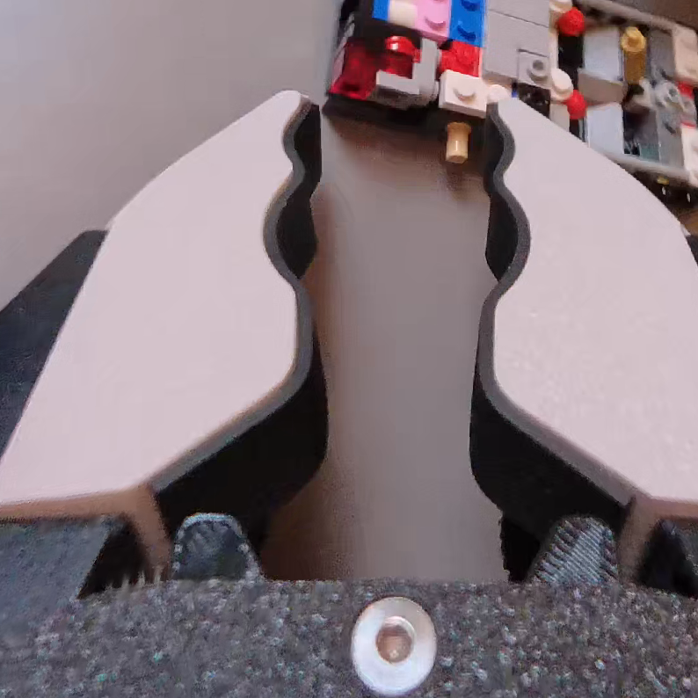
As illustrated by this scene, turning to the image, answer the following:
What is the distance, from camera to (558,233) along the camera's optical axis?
3.55 inches

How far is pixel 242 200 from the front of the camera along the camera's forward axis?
0.317ft

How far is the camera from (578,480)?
69 mm

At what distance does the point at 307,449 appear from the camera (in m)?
0.08

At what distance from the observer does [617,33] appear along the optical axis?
16.6 cm

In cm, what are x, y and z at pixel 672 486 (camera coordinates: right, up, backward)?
(3.0, -1.1, -6.7)

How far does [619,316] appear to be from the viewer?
0.263ft

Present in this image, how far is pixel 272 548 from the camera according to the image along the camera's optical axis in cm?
14.5

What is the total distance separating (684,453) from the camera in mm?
69

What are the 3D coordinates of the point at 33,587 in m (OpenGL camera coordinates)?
(-0.024, -0.017, -0.064)

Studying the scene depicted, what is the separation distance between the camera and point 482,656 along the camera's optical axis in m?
0.06
